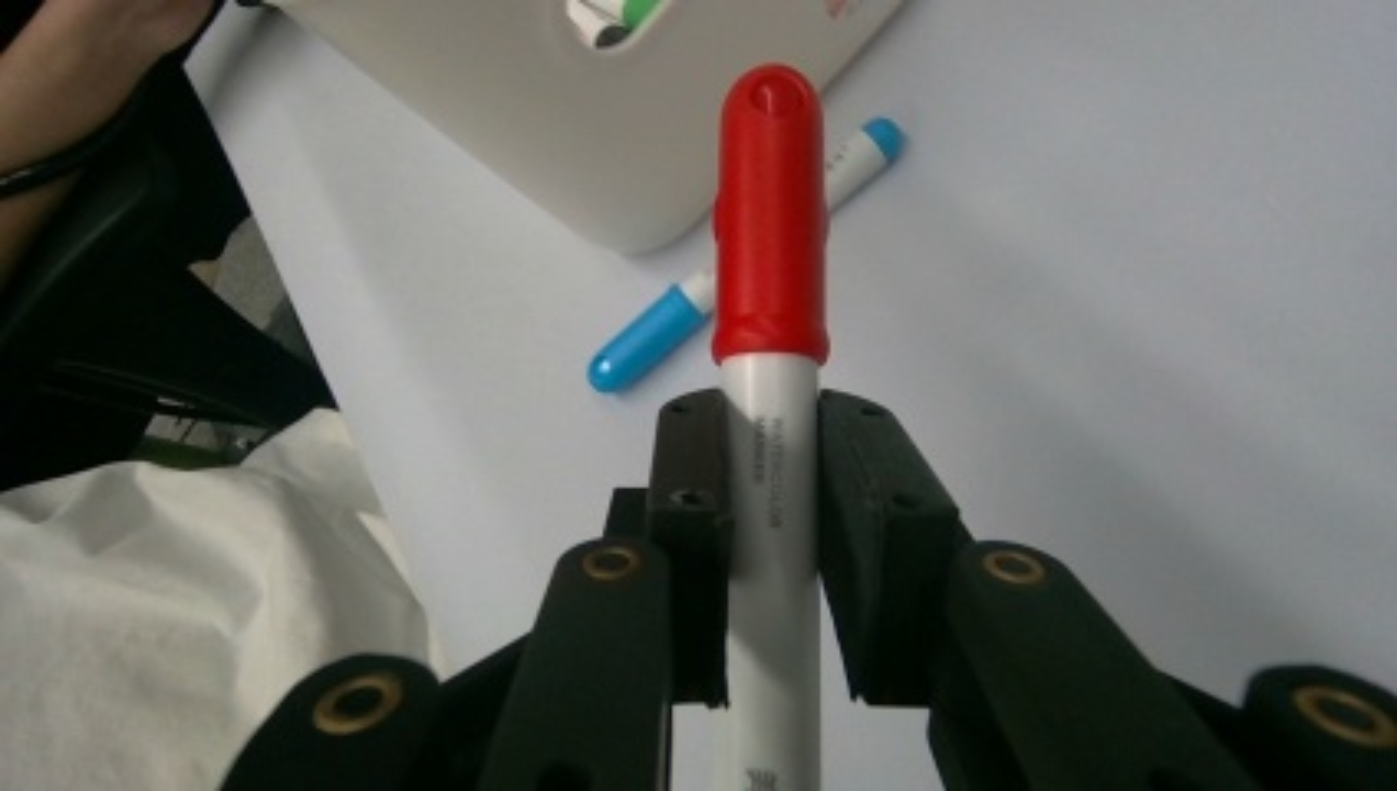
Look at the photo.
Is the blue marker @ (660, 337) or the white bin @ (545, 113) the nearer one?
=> the white bin
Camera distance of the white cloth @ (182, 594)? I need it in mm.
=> around 362 mm
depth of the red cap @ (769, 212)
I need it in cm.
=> around 10.4 cm
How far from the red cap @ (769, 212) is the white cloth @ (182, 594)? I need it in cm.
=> around 39.7 cm
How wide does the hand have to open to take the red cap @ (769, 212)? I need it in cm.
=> around 1.7 cm
